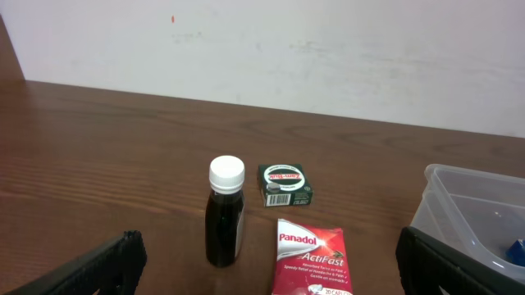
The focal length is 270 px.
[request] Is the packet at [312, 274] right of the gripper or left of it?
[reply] right
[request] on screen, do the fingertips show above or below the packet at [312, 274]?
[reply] above
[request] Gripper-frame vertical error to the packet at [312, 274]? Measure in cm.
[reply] 13.0 down
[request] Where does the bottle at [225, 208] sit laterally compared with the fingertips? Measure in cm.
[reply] 3.3 left
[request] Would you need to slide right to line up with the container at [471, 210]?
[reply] yes
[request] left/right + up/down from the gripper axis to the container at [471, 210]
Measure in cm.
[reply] 24.6 right and 13.2 down
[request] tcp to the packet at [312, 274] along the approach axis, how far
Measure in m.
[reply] 0.090
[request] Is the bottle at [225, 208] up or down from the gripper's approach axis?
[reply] down
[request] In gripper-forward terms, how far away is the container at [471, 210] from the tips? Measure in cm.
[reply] 17.9
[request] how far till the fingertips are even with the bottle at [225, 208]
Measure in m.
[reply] 0.112
